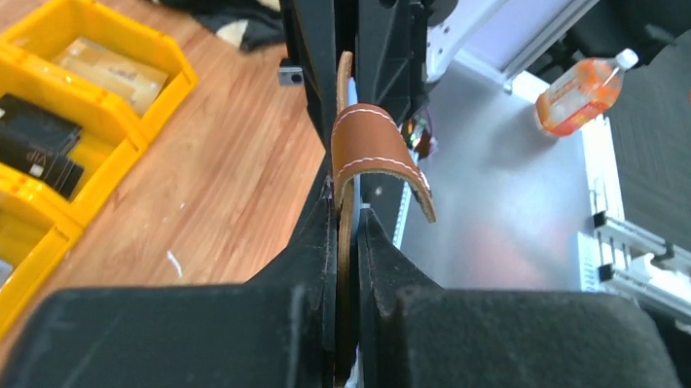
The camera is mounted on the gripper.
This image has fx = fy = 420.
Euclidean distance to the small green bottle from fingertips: not in frame
strap position in the image: (375,140)
